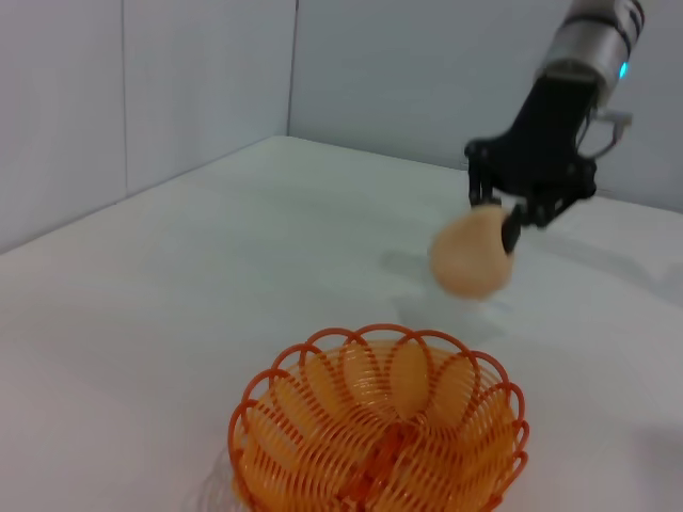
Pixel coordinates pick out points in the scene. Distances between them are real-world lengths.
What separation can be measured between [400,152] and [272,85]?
0.682 ft

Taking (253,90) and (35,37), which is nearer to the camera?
(35,37)

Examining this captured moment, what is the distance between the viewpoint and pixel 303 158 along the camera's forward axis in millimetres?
891

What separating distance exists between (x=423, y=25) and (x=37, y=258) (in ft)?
1.929

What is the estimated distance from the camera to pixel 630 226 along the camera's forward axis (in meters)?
0.797

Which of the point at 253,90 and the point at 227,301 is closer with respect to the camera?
the point at 227,301

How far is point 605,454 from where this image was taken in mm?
409

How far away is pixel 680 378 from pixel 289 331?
0.978 feet

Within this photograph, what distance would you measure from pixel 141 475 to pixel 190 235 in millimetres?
306

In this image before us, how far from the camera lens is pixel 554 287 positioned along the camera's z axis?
0.614m

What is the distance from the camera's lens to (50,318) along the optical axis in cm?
46.8

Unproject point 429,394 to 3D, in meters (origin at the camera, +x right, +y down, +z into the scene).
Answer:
(0.059, 0.084, 0.403)

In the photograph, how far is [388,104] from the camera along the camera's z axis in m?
0.937

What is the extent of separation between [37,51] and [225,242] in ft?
0.724

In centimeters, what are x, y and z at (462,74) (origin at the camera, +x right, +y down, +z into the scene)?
(17.4, -25.1, 88.7)

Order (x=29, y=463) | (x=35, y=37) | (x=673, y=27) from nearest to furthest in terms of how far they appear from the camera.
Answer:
(x=29, y=463)
(x=35, y=37)
(x=673, y=27)

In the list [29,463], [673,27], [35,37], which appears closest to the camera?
[29,463]

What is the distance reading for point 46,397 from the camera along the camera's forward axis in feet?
1.300

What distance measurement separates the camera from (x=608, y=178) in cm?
88.6

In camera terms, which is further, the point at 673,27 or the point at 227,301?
the point at 673,27

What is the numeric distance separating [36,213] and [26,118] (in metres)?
0.083

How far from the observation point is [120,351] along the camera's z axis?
17.47 inches

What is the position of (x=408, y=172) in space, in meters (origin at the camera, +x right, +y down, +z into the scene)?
(0.101, -0.119, 0.891)
